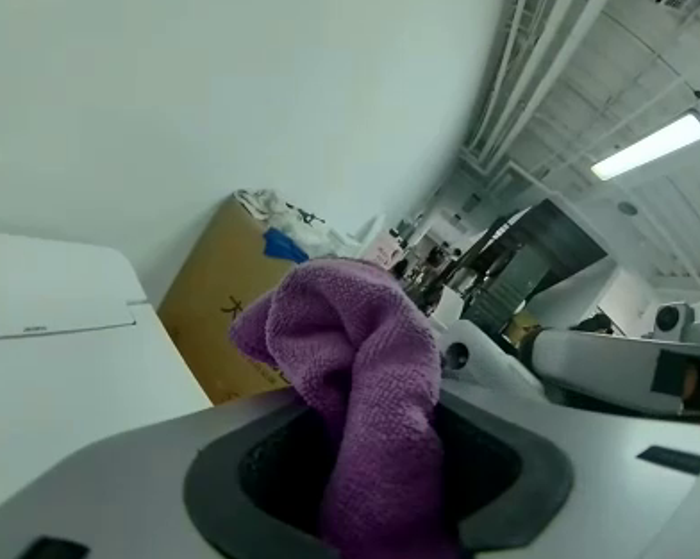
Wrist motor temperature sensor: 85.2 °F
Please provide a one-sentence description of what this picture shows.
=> A purple cloth protrudes from a dark-rimmed opening in a grey surface, with a cardboard box, a pale wall and a cluttered indoor space behind it.
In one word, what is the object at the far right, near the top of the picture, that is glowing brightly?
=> Light
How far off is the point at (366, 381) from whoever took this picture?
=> around 7.8 cm
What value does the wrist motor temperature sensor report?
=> 85.2 °F
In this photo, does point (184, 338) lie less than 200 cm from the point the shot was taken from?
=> yes
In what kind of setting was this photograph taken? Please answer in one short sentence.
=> It was taken indoors, in a cluttered workspace with exposed pipes along the ceiling.
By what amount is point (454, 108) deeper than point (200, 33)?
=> around 138.8 cm
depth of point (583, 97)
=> around 144.1 cm
